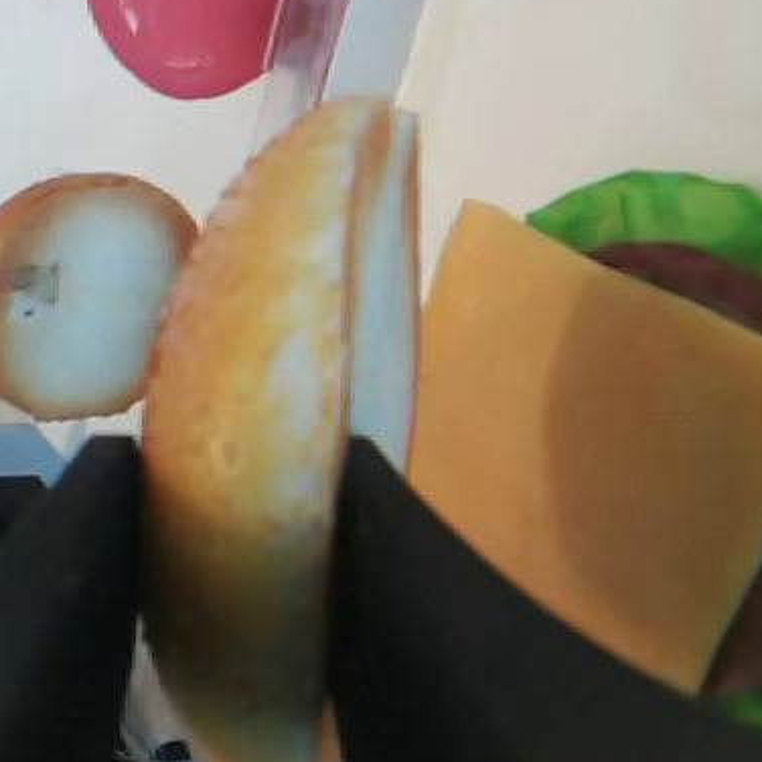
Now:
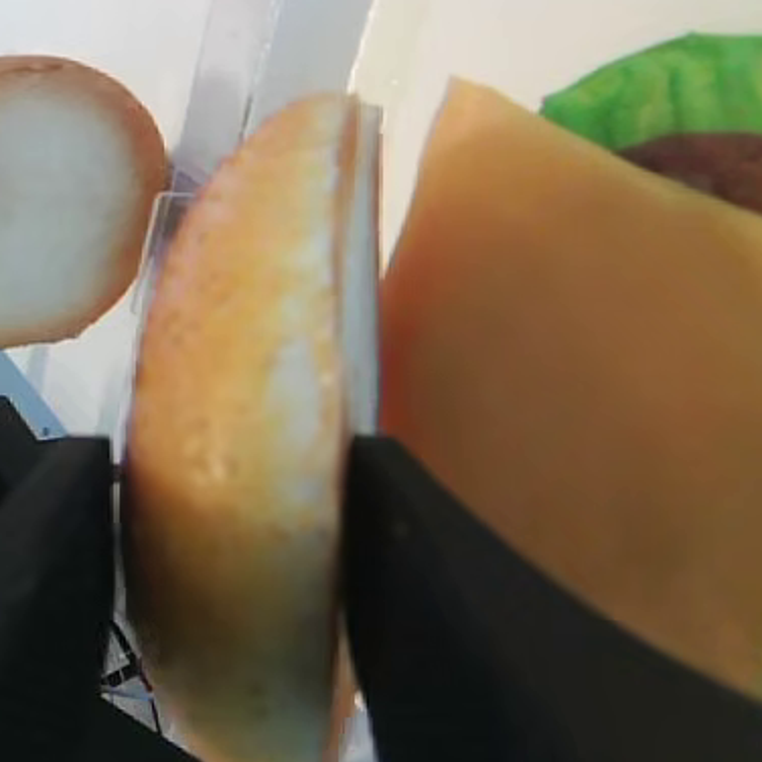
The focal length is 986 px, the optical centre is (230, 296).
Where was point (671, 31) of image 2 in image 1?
[621, 168]
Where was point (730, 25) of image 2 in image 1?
[665, 162]
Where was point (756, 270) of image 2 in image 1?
[680, 336]
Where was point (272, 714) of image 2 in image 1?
moved
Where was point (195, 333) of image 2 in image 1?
moved
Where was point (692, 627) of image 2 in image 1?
[645, 601]
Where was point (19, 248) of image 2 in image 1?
[83, 332]
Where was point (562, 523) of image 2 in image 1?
[548, 530]
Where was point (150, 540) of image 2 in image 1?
moved
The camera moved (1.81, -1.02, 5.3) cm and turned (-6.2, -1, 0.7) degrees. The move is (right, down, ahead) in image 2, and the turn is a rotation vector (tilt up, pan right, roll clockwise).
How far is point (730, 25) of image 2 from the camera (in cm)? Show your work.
Match in image 1: (665, 162)
Lens distortion: small
Without the rotation = (665, 162) rotated by (6.2, 1, -0.7) degrees = (693, 44)
Disparity in x = 693 - 730 = -37 px
Pixels from centre = 693 - 230 = 463 px
Depth = (focal length * move right - pixels from centre * move ahead) / disparity = (986 * 1.81 - 463 * 5.3) / (-37) = (1784.66 - 2453.9) / (-37) = -669.24 / (-37) = 18.1 cm
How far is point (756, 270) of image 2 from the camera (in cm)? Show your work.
Match in image 1: (680, 336)
Lens distortion: small
Without the rotation = (680, 336) rotated by (6.2, 1, -0.7) degrees = (702, 223)
Disparity in x = 702 - 756 = -54 px
Pixels from centre = 702 - 230 = 472 px
Depth = (focal length * move right - pixels from centre * move ahead) / disparity = (986 * 1.81 - 472 * 5.3) / (-54) = (1784.66 - 2501.6) / (-54) = -716.94 / (-54) = 13.3 cm
